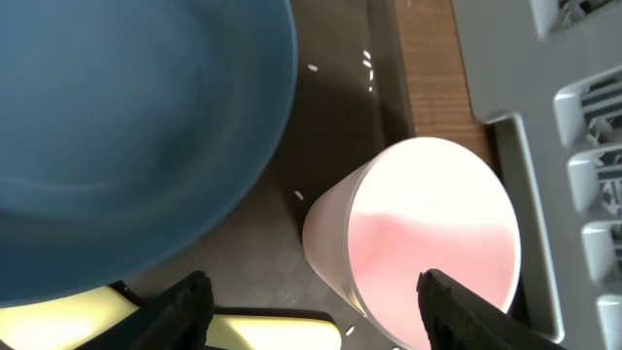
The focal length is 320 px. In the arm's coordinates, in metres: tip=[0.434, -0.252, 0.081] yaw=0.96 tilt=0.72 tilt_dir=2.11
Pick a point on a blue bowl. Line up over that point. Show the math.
Blue bowl: at (148, 83)
Going straight down, the gripper lands at: (259, 264)
Gap right in the image: about -0.065 m
Gap up in the image: about 0.094 m
Image right, in the arm's axes = (cos(yaw), sin(yaw)) = (cos(0.96), sin(0.96)) = (0.574, 0.819)
Image up, in the arm's axes = (-sin(yaw), cos(yaw)) = (-0.819, 0.574)
Move = gap right * image right + gap up * image up = -0.065 * (0.574, 0.819) + 0.094 * (-0.819, 0.574) = (-0.114, 0.001) m
New position = tip + move = (0.434, -0.252) + (-0.114, 0.001) = (0.320, -0.251) m
Distance to move = sqrt((-0.114)^2 + 0.001^2) = 0.114 m
Lined up to begin with (within 0.02 m)? 0.114 >= 0.02, so no
